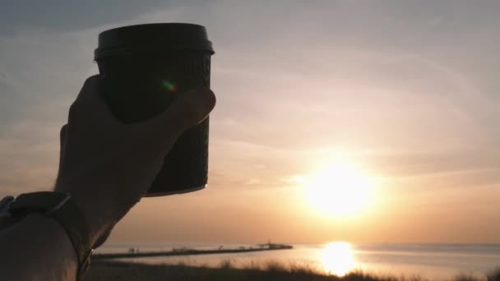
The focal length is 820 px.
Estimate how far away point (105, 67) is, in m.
0.603
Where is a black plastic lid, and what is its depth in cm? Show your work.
Pixel: (152, 39)
Edges: (99, 42), (206, 35)
Span in pixels = sqrt((206 - 99)**2 + (42 - 35)**2) = 107 px
Real span ~ 7.8 cm
Depth = focal length * real span / span in pixels = 820 * 7.8 / 107 = 59.8 cm
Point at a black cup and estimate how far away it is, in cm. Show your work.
Pixel: (155, 87)
Edges: (139, 25), (190, 191)
Span in pixels = sqrt((190 - 139)**2 + (191 - 25)**2) = 174 px
Real span ~ 12.6 cm
Depth = focal length * real span / span in pixels = 820 * 12.6 / 174 = 59.4 cm
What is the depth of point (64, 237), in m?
0.460
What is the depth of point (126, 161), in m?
0.525
